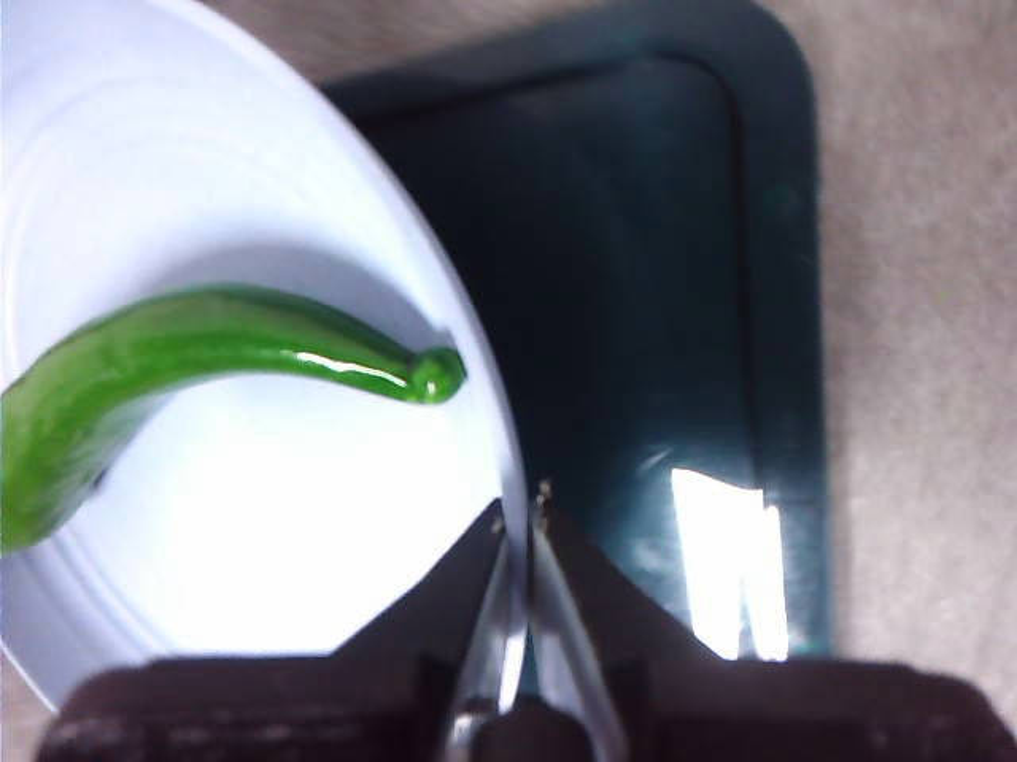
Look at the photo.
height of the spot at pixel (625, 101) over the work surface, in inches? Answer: 0.0 inches
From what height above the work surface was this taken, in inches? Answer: 6.0 inches
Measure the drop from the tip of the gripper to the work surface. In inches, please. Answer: 1.9 inches
